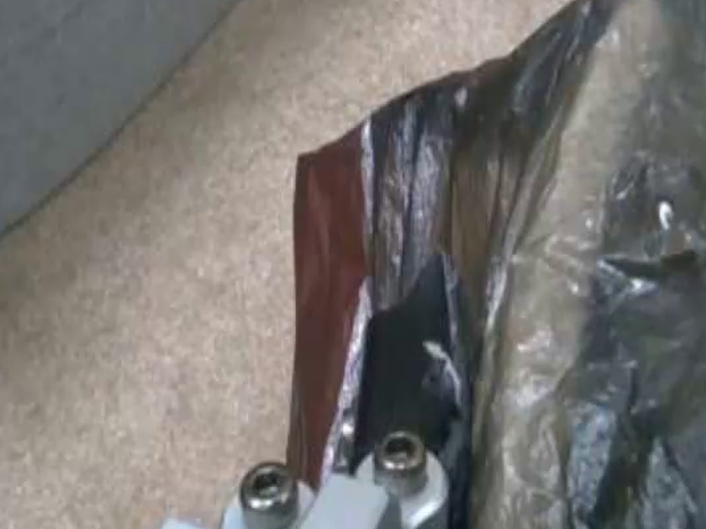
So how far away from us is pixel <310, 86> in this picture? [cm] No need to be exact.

Approximately 52 centimeters

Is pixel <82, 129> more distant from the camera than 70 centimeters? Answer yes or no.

No

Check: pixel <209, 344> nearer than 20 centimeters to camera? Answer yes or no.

No

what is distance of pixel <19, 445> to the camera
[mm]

Approximately 375 millimeters

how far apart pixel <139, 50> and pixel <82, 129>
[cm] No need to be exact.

Approximately 5 centimeters

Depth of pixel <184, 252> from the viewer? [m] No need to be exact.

Approximately 0.44 meters

